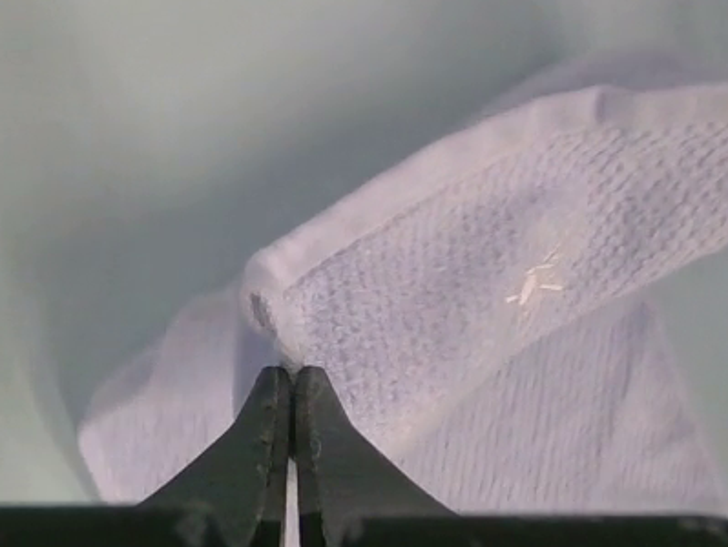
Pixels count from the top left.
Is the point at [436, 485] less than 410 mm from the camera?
yes
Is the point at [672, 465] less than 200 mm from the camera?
no
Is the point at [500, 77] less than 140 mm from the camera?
no
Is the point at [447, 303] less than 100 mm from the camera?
no
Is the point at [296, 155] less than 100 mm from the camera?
no
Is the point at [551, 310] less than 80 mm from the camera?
no
